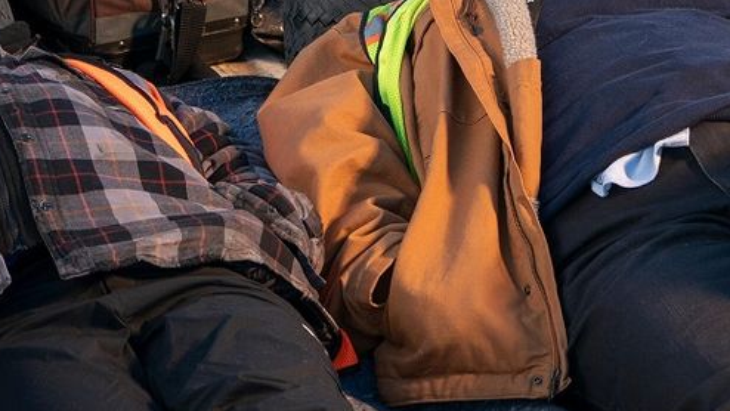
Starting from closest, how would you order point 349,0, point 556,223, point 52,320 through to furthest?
point 52,320
point 556,223
point 349,0

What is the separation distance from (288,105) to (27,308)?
852mm

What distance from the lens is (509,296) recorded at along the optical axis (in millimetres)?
2854

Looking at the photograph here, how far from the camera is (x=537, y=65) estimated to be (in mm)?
3045

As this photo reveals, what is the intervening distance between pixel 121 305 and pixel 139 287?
4 cm

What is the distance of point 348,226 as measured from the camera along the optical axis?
117 inches

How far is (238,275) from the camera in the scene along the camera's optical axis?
2.63 metres

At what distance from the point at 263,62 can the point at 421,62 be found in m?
1.20

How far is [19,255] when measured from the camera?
253 cm

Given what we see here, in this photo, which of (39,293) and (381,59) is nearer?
(39,293)

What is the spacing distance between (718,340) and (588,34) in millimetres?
797

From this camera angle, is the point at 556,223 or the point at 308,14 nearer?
the point at 556,223

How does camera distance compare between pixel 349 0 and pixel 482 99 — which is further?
pixel 349 0

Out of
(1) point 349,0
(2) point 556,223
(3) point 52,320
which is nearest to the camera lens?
(3) point 52,320

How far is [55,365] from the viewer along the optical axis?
2380 mm

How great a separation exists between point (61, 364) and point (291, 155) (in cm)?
80

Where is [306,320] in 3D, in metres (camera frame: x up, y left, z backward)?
(-0.17, 0.09, -2.78)

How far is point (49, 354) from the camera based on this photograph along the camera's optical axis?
7.85ft

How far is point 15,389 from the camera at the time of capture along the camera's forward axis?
2.36m

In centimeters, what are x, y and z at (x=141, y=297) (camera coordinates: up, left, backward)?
(-13, 30, -250)

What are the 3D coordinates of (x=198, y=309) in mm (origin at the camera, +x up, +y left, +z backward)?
(-141, 226, -2504)

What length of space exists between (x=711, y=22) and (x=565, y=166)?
445 mm

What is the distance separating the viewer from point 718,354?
8.31ft
